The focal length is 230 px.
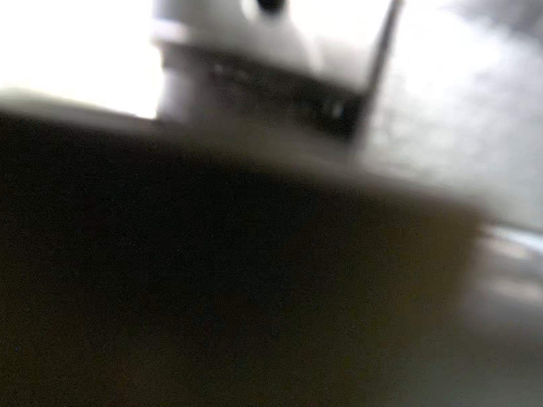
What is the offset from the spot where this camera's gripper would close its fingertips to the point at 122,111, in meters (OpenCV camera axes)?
(-0.024, -0.062, -0.062)

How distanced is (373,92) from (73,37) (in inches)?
5.12

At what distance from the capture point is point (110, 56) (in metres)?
0.098

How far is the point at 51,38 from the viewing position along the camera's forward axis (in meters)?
0.102

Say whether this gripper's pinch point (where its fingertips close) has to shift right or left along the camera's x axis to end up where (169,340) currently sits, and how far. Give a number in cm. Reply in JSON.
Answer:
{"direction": "left", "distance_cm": 1.7}

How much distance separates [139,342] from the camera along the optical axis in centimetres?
3.6

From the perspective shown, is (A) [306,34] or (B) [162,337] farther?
(A) [306,34]

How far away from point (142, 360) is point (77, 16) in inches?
5.53

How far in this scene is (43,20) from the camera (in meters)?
0.105

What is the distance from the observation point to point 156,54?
0.228 feet

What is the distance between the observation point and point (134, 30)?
0.098 m

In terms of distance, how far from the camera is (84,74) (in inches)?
3.85

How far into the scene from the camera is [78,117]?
0.099 ft

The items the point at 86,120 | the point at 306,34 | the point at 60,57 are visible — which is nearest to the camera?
the point at 86,120

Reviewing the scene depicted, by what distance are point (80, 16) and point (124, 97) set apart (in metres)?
0.045

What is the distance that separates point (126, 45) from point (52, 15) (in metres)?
0.046

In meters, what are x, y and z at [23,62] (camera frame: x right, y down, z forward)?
(-0.109, -0.058, 0.101)

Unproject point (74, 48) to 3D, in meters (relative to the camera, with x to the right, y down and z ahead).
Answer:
(-0.086, -0.063, 0.100)

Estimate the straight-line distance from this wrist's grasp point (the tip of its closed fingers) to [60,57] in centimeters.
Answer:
14.3

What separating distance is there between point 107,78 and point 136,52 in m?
0.016

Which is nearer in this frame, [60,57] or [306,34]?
[306,34]

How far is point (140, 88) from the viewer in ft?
0.319

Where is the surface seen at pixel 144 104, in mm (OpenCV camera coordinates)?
(-54, -40, 98)

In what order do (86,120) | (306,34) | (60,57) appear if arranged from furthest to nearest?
(60,57), (306,34), (86,120)
